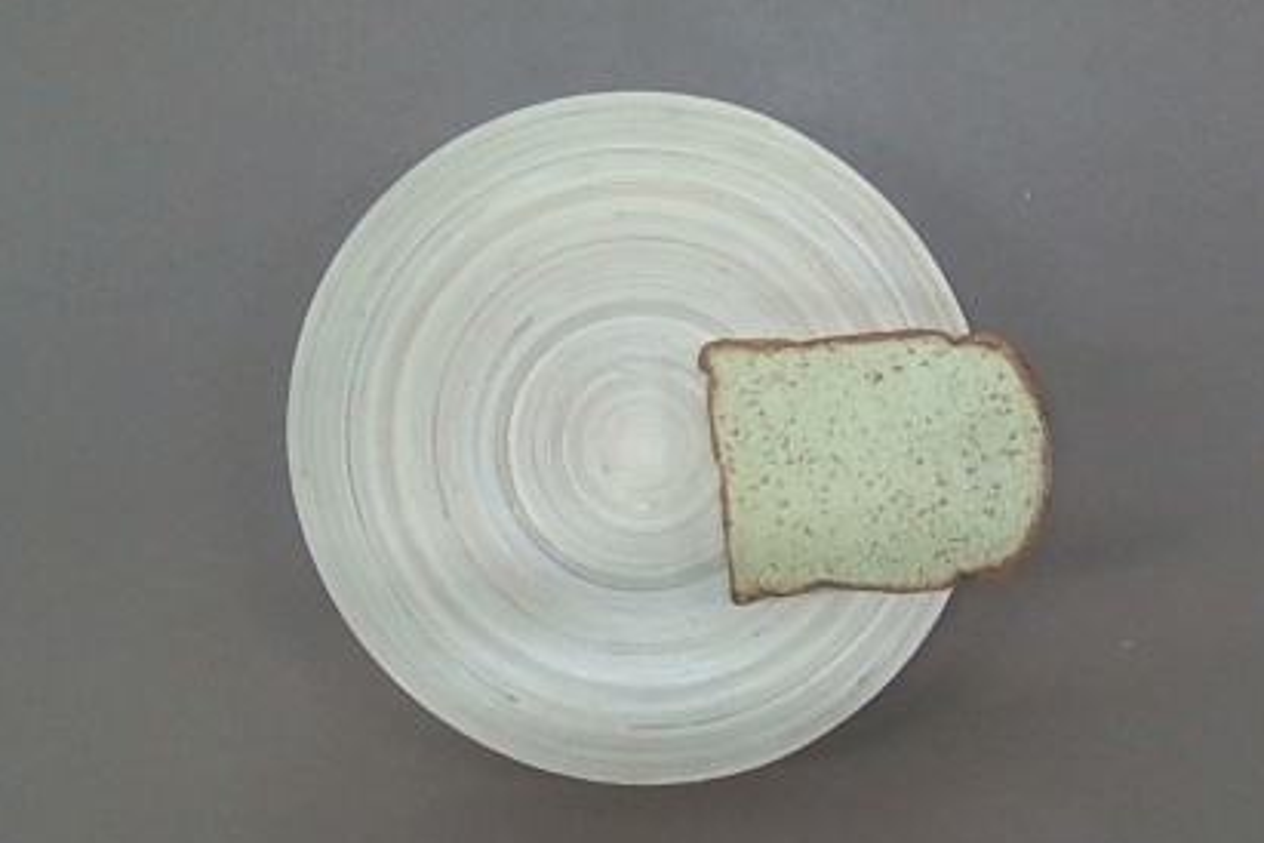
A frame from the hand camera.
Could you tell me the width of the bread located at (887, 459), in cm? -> approximately 14 cm
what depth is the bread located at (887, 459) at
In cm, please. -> approximately 50 cm
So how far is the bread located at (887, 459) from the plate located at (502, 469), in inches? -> approximately 7 in
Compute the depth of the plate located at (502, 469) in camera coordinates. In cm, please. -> approximately 54 cm
